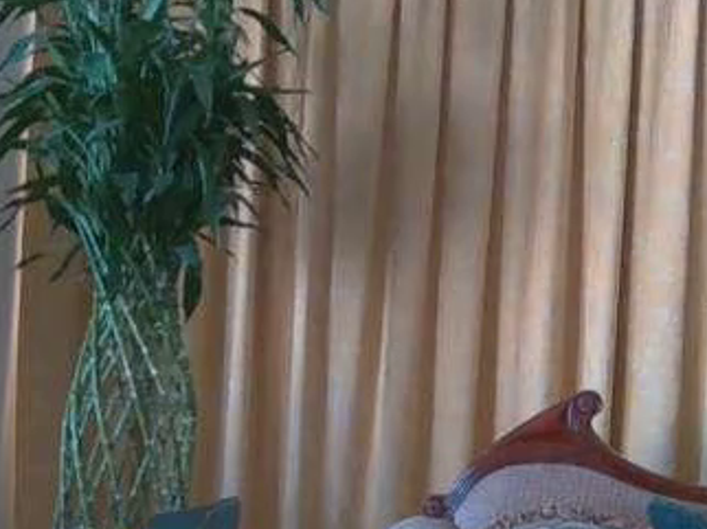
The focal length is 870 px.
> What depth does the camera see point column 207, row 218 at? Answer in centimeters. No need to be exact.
Its depth is about 183 cm.
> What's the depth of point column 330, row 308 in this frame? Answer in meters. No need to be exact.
Roughly 2.57 m.
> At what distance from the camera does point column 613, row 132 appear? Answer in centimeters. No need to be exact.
The depth is 237 cm.
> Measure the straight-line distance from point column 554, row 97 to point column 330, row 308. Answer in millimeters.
That's roughly 881 mm.
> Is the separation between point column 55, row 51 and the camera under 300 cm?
Yes.
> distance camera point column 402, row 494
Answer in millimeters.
It's 2500 mm away.
